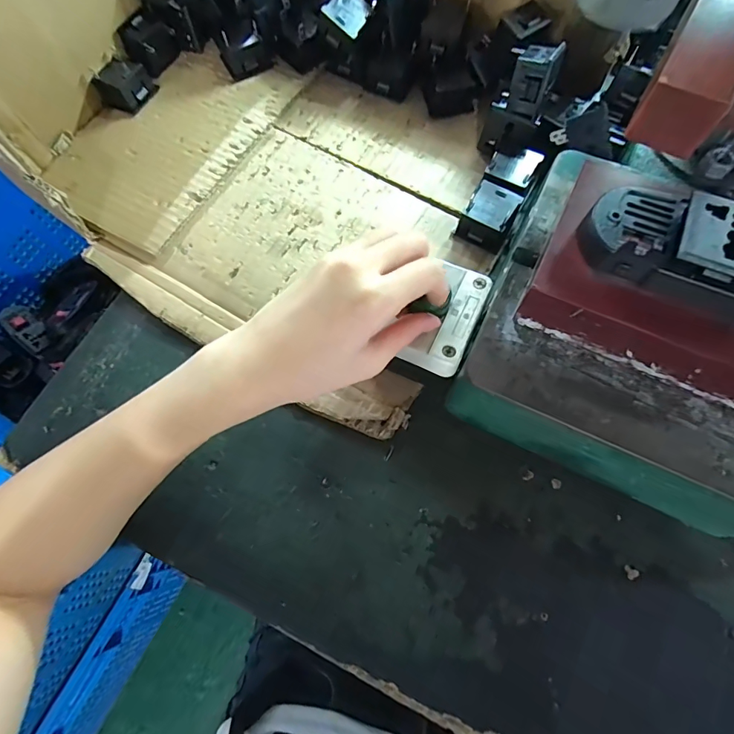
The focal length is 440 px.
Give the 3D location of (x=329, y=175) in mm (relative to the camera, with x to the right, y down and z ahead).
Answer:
(-32, -163, 371)

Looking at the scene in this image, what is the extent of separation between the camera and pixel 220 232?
0.348 meters

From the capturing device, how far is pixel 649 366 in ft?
0.785

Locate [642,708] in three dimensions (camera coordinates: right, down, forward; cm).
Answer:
(15.3, 19.0, 25.0)

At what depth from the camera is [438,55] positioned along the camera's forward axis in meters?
0.375

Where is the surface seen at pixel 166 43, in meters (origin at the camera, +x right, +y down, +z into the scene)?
(-0.187, -0.301, 0.400)

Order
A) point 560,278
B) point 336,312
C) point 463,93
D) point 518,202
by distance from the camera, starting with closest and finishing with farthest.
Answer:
point 336,312, point 560,278, point 518,202, point 463,93

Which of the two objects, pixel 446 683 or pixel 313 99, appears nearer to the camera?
pixel 446 683

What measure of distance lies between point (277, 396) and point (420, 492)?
0.126 meters

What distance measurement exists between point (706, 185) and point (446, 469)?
255mm

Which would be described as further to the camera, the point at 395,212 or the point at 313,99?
the point at 313,99

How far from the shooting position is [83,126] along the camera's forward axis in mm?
396

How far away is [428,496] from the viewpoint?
28.9cm

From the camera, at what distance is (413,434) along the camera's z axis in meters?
0.301

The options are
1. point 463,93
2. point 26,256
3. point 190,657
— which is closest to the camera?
point 463,93

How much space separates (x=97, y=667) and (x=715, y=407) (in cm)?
88.0

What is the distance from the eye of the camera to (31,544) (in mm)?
226

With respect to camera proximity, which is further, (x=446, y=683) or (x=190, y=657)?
(x=190, y=657)

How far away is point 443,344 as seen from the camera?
10.43 inches

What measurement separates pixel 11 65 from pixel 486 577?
0.502 meters

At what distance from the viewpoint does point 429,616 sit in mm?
265

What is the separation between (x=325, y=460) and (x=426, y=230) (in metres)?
0.199

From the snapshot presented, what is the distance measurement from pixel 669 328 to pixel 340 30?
339 mm
